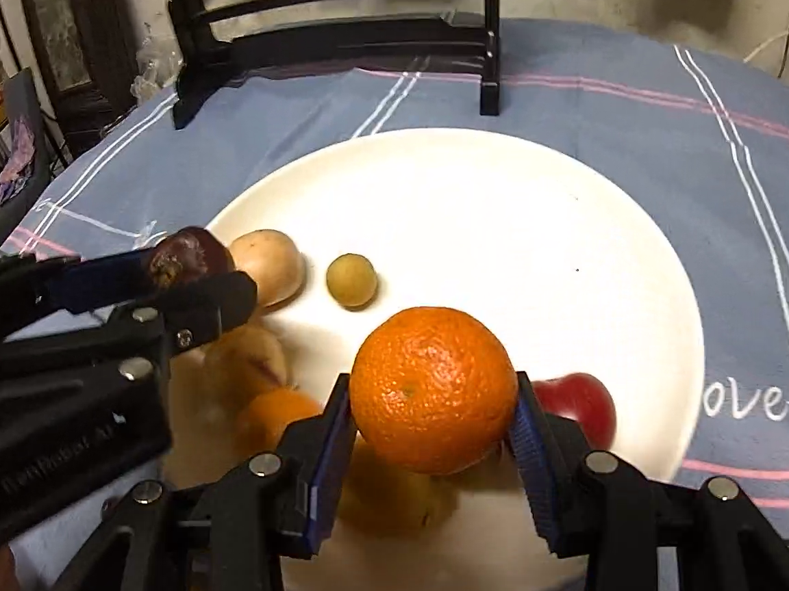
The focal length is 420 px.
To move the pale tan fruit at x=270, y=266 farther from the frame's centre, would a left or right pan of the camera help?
right
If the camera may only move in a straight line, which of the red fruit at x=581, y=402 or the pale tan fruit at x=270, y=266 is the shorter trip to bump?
the red fruit
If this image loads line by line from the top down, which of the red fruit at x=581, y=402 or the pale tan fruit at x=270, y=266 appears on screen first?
the pale tan fruit
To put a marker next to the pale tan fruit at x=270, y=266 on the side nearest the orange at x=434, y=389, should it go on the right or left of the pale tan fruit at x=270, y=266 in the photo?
right
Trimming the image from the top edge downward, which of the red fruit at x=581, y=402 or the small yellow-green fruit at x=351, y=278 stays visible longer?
the red fruit
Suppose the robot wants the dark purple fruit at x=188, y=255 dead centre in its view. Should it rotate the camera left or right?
left
